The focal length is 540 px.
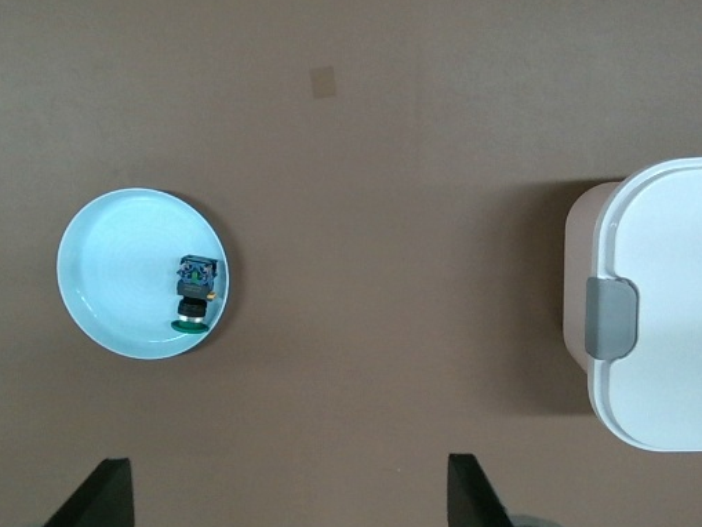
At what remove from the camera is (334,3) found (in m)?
0.522

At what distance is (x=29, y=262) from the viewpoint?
0.570 meters

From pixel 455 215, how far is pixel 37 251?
45.3 cm

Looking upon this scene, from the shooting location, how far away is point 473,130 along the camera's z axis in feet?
1.786

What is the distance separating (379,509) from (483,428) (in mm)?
155

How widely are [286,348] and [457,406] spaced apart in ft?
0.658

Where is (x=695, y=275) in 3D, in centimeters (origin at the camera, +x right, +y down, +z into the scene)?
(26.2, 0.9, 41.6)

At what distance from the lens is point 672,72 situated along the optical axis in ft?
1.754

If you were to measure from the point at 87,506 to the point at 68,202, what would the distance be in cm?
51.6

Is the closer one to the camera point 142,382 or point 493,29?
point 493,29

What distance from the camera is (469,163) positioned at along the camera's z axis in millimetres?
550

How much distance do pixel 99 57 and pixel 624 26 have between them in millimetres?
521

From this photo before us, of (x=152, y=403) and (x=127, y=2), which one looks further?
(x=152, y=403)

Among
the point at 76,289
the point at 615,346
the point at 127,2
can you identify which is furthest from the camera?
the point at 76,289

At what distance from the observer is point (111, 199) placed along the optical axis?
545 millimetres

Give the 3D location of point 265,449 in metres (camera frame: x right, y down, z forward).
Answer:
(-0.099, 0.213, 0.609)

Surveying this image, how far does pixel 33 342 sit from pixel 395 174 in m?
0.445

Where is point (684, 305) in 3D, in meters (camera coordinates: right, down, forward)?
(0.256, 0.032, 0.420)

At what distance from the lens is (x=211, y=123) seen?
54.3 centimetres

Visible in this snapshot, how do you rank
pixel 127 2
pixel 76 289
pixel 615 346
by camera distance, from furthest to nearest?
pixel 76 289 → pixel 127 2 → pixel 615 346

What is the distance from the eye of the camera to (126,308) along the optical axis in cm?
57.5

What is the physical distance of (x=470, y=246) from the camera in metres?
0.566

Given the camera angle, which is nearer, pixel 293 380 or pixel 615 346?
pixel 615 346
